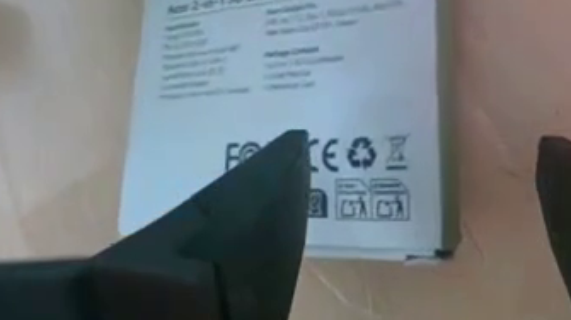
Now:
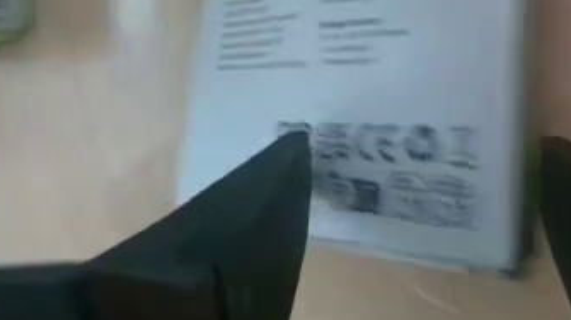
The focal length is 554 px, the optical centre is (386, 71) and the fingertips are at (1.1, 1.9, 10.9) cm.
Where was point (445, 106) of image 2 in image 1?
[381, 119]
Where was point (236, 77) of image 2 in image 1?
[178, 104]
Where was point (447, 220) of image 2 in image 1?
[388, 215]
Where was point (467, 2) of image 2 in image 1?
[395, 32]
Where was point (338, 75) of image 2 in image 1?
[281, 98]
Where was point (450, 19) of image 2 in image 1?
[381, 48]
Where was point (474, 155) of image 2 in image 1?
[409, 159]
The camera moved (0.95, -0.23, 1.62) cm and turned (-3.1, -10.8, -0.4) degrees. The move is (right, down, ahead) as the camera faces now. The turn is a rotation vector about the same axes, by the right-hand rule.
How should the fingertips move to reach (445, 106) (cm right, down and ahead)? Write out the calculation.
In image 1: (381, 119)
Lens distortion: small
With the camera's turn undone = (381, 119) rotated by (3.1, 10.8, 0.4) degrees = (486, 90)
Parallax in x = 486 − 445 = 41 px
Pixels from centre = 486 − 386 = 100 px
Depth = (focal length × move right − pixels from centre × move ahead) / parallax = (554 × 0.95 − 100 × 1.62) / 41 = (526.3 − 162) / 41 = 364.3 / 41 = 8.9 cm
Right of the camera = (x − centre x) × depth / focal length = (445 − 386) × 8.9 / 554 = 0.9 cm
Down from the camera = (y − centre y) × depth / focal length = (106 − 71) × 8.9 / 554 = 0.6 cm
Offset = (right, down, depth) − fingertips = (0.9, 0.6, 8.9) − (1.1, 1.9, 10.9) = (-0.2, -1.3, -2.0) cm
Between the fingers? no
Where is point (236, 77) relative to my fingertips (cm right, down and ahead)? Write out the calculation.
In image 1: (178, 104)
Lens distortion: small
With the camera's turn undone = (178, 104) rotated by (3.1, 10.8, 0.4) degrees = (291, 72)
Parallax in x = 291 − 236 = 55 px
Pixels from centre = 291 − 386 = -95 px
Depth = (focal length × move right − pixels from centre × move ahead) / parallax = (554 × 0.95 − (-95) × 1.62) / 55 = (526.3 − (-153.9)) / 55 = 680.2 / 55 = 12.4 cm
Right of the camera = (x − centre x) × depth / focal length = (236 − 386) × 12.4 / 554 = -3.4 cm
Down from the camera = (y − centre y) × depth / focal length = (77 − 71) × 12.4 / 554 = 0.1 cm
Offset = (right, down, depth) − fingertips = (-3.4, 0.1, 12.4) − (1.1, 1.9, 10.9) = (-4.5, -1.8, 1.5) cm
Between the fingers? no
